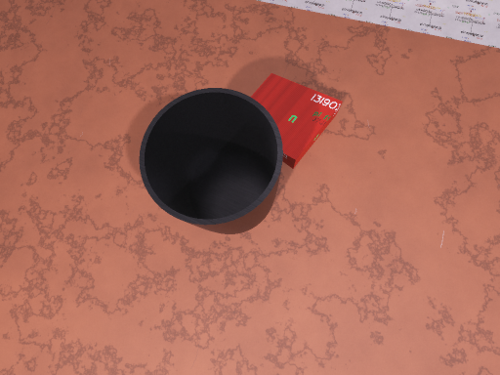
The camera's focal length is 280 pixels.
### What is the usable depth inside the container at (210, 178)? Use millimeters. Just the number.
110

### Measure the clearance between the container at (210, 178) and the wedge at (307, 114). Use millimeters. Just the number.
11

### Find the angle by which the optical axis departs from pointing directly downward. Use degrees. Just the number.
14

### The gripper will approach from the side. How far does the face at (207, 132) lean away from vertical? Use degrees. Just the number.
1

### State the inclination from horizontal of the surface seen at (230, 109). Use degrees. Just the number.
90

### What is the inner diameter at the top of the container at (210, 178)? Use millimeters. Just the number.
93

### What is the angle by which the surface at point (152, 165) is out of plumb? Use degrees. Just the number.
0

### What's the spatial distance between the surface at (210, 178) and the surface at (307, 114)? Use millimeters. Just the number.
122

